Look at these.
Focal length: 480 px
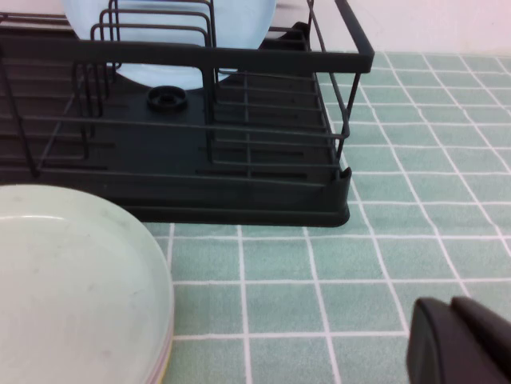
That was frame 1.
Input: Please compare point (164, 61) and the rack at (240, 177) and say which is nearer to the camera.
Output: point (164, 61)
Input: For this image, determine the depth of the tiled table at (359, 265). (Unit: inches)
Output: approximately 14.0 inches
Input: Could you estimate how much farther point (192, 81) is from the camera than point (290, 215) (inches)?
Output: approximately 4.6 inches
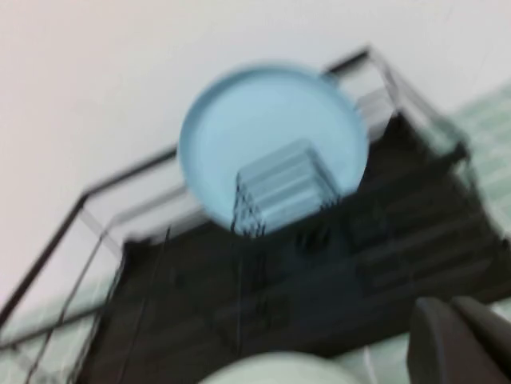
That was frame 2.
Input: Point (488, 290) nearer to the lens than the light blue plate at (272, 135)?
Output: yes
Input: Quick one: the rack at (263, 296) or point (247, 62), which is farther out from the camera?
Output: point (247, 62)
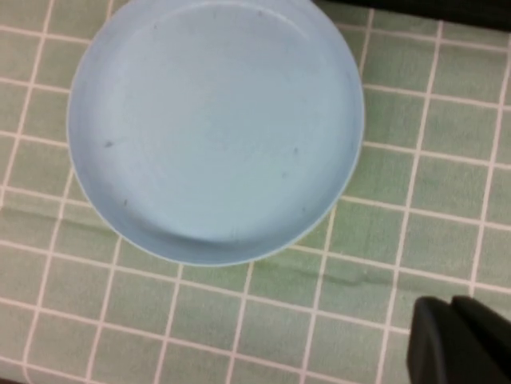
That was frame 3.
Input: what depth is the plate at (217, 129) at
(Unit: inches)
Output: approximately 14.6 inches
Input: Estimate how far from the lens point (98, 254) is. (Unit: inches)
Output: approximately 15.1 inches
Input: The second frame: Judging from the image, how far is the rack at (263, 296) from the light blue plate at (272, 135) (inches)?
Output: approximately 6.5 inches
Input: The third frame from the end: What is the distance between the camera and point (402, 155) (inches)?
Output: approximately 18.1 inches
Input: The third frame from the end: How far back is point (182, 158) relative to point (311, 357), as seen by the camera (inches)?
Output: approximately 4.3 inches
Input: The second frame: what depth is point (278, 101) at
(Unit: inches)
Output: approximately 19.5 inches
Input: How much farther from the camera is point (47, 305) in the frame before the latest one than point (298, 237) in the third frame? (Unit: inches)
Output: 16.4 inches
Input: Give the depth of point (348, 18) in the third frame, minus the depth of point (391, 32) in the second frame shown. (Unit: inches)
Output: -6.7 inches
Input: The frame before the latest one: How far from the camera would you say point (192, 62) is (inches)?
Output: approximately 22.6 inches
